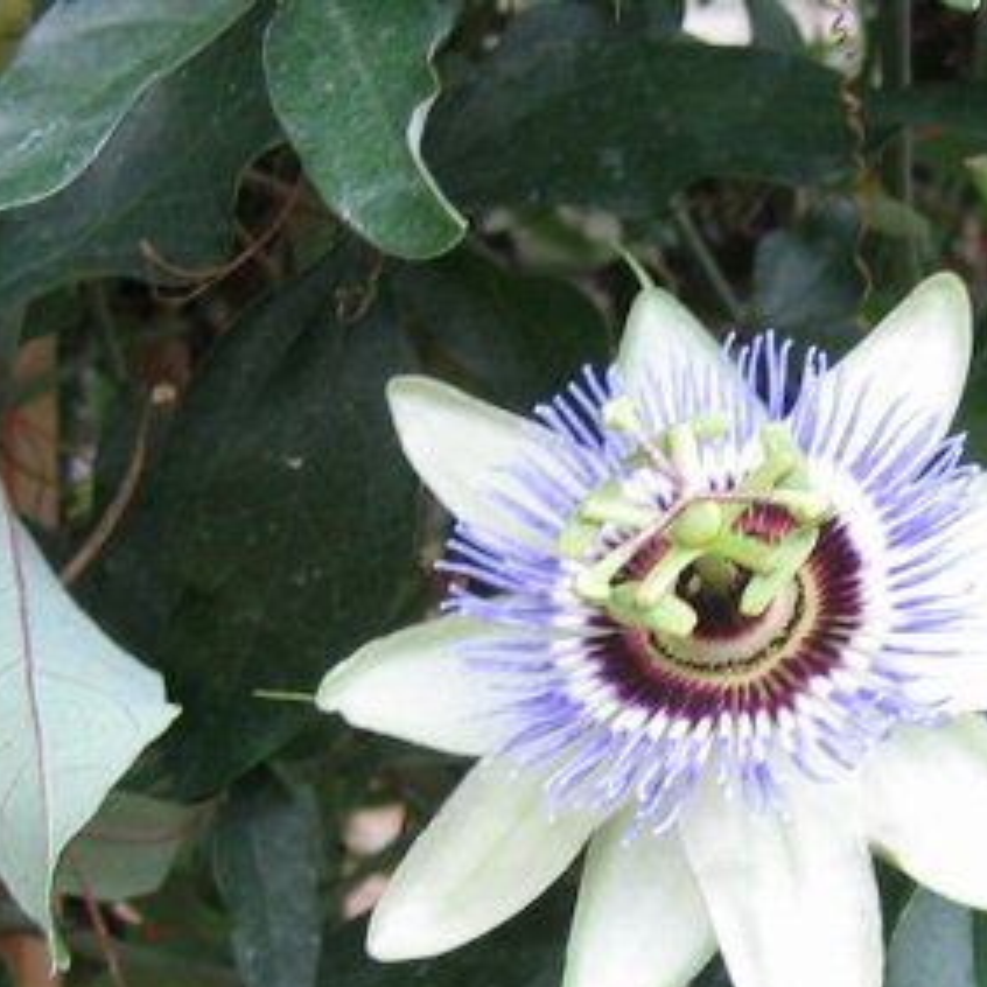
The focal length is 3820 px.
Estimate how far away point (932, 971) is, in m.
0.363
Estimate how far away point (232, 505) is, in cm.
40.1
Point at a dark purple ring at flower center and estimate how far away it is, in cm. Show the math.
Location: (743, 642)
Edges: (617, 694), (859, 582)
Apparent size = sqrt((859 - 617)**2 + (694 - 582)**2) = 267 px
True size ~ 2.5 cm
Depth = focal length * true size / apparent size = 3820 * 2.5 / 267 = 35.8 cm
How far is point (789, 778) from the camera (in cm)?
35.3
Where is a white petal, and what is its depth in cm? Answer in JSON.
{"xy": [796, 925], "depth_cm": 34.6}
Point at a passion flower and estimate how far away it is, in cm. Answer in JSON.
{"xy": [754, 663], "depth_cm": 36.5}
